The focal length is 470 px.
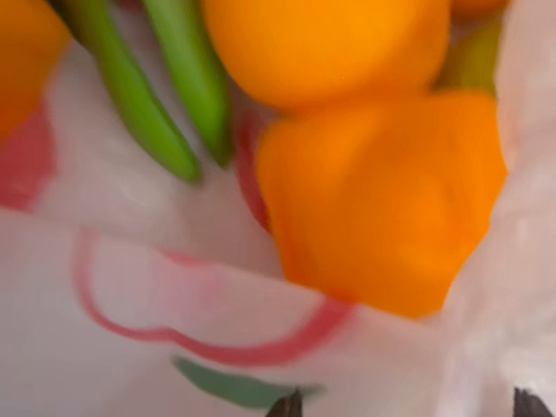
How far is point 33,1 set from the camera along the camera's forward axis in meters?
0.132

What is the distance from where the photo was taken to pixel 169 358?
14.8cm

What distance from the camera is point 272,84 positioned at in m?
0.120

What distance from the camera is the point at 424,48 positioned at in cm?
11.8

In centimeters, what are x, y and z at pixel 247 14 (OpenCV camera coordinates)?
(-0.6, -4.4, 11.7)

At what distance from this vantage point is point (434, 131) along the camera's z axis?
0.344 feet

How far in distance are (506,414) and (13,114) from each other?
0.164 meters

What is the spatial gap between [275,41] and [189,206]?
63mm

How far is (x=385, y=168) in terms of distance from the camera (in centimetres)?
10.4

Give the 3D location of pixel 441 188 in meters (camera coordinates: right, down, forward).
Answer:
(0.037, -0.004, 0.101)

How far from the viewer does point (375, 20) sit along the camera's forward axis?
0.354 feet

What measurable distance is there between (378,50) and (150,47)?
70 mm

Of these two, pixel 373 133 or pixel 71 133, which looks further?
pixel 71 133

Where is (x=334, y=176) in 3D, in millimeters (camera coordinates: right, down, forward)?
(14, -7, 110)

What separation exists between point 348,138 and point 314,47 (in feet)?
0.072

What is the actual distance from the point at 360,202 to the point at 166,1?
7.7 centimetres

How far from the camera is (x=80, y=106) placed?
0.160 meters

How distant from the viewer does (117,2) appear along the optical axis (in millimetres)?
143

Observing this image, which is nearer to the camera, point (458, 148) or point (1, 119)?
point (458, 148)

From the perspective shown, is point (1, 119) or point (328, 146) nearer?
point (328, 146)

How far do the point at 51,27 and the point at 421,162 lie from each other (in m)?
0.101
